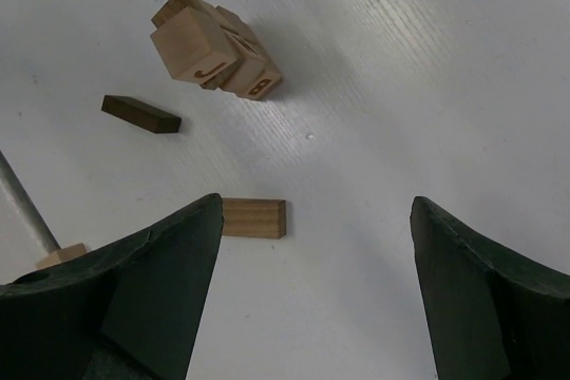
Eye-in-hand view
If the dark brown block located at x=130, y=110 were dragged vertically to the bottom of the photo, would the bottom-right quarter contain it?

no

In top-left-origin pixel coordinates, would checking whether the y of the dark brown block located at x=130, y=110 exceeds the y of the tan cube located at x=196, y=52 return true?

yes

